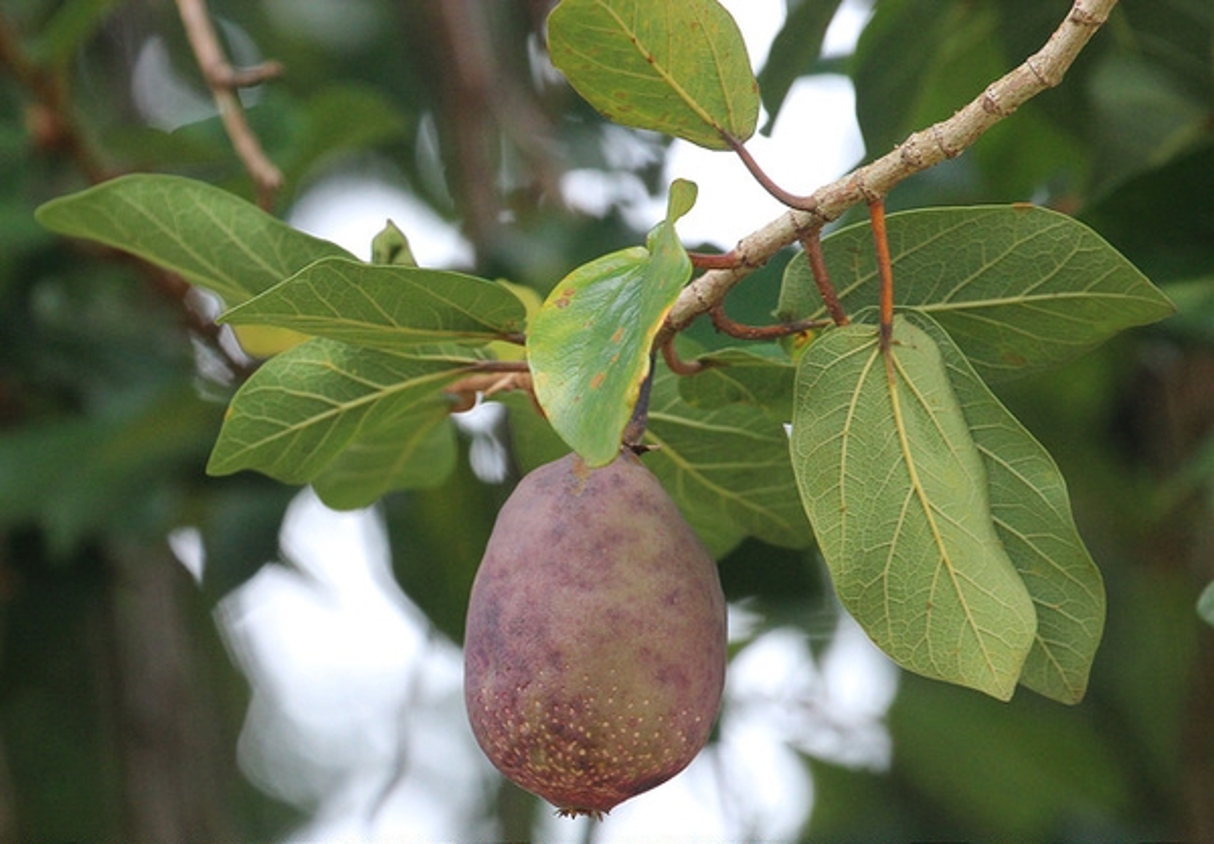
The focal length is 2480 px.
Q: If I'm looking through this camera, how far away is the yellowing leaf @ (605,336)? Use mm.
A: ~442 mm
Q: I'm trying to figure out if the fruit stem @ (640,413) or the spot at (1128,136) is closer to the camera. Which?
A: The fruit stem @ (640,413)
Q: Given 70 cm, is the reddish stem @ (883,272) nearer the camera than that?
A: Yes
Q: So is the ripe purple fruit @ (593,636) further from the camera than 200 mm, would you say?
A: Yes
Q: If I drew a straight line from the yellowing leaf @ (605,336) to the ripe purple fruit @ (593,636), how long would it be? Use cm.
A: ~5 cm
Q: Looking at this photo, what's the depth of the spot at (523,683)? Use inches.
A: ~18 in
